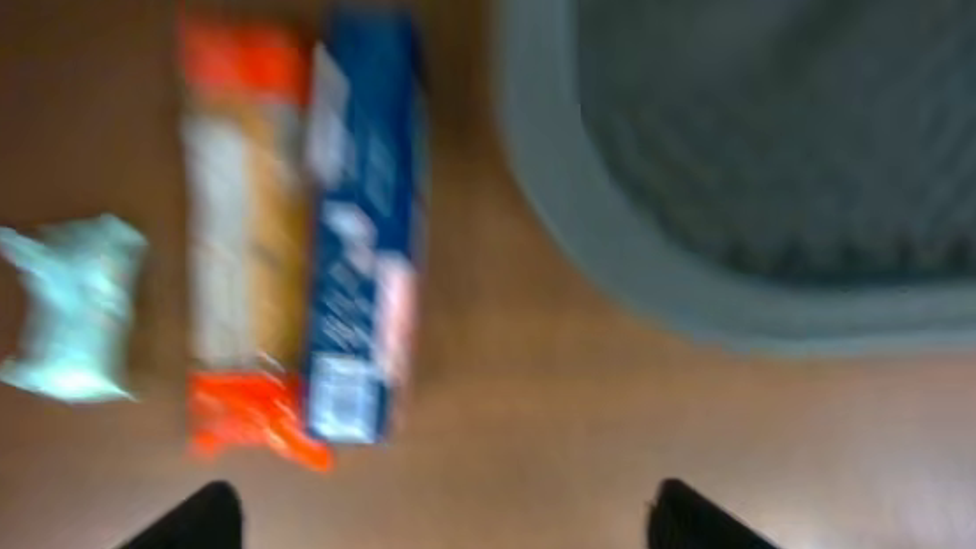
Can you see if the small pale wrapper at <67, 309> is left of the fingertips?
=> yes
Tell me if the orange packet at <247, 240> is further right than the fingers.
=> no
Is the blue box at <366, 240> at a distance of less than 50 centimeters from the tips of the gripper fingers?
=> yes
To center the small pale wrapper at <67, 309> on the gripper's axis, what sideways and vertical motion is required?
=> left 27.1 centimeters and down 9.7 centimeters
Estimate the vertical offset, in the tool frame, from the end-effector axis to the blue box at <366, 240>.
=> down 4.2 centimeters
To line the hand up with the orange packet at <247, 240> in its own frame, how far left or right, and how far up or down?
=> left 14.8 centimeters and down 5.5 centimeters
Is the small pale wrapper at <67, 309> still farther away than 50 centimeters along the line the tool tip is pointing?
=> no
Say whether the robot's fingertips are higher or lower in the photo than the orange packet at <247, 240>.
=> lower
